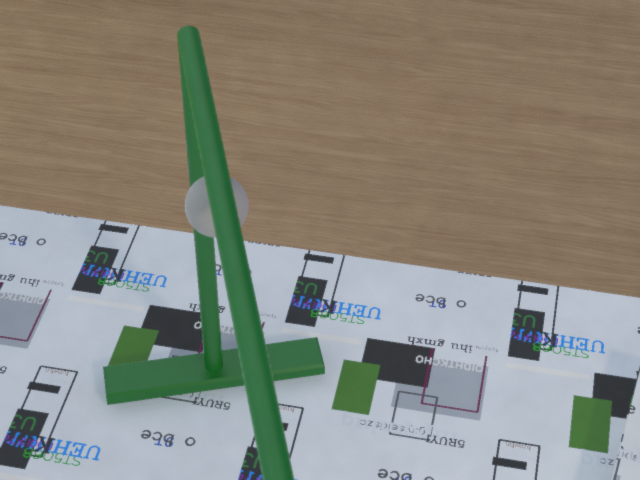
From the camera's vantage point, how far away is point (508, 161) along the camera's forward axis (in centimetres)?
228.4

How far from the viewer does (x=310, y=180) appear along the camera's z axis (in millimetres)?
2251

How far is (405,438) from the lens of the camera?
102.1 cm

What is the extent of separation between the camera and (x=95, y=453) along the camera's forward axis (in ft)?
3.316

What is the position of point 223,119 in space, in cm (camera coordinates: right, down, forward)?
(-15.8, -19.8, 235.7)

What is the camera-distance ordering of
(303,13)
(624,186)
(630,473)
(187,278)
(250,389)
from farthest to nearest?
(303,13)
(624,186)
(187,278)
(630,473)
(250,389)

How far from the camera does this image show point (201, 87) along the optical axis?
0.799 metres

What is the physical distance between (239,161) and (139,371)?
125.4 centimetres

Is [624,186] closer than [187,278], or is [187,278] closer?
[187,278]

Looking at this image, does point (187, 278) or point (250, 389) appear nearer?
point (250, 389)

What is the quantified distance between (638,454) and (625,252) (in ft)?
3.907

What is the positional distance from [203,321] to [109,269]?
0.156 m

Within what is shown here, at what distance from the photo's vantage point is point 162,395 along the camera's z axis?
1.043 meters

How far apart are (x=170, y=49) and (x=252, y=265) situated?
4.622 feet

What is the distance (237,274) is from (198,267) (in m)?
0.282

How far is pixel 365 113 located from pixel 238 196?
63.68 inches

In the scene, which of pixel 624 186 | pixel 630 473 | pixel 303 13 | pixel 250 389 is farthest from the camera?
pixel 303 13

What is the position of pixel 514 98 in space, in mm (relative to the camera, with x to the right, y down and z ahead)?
(324, -236, 2397)

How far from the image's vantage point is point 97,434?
102.3 centimetres

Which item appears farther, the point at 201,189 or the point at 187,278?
the point at 187,278

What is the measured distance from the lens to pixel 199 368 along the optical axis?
3.448 feet

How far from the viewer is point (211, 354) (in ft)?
3.395

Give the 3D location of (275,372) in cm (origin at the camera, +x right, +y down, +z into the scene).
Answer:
(-3.2, 9.7, 105.0)
